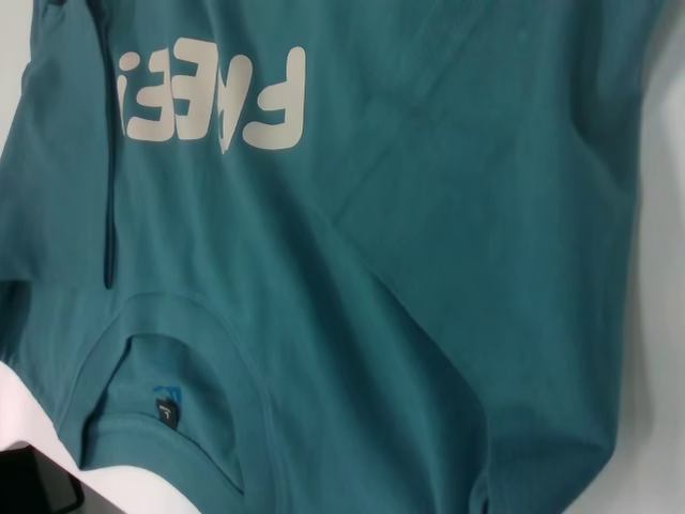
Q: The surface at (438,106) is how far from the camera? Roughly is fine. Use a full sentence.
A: From where the picture was taken, the surface at (438,106) is about 25 centimeters away.
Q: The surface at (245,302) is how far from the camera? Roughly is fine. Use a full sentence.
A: From where the picture was taken, the surface at (245,302) is about 31 centimeters away.
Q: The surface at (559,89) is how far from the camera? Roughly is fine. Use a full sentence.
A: From where the picture was taken, the surface at (559,89) is about 21 centimeters away.
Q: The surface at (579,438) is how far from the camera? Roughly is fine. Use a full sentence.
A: From where the picture was taken, the surface at (579,438) is about 20 centimeters away.
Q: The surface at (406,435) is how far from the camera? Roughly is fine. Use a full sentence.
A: From where the picture was taken, the surface at (406,435) is about 24 centimeters away.
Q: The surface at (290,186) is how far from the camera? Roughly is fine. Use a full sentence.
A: From where the picture was taken, the surface at (290,186) is about 29 centimeters away.
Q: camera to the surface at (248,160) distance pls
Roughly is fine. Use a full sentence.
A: The distance between the camera and the surface at (248,160) comes out to 31 centimeters.
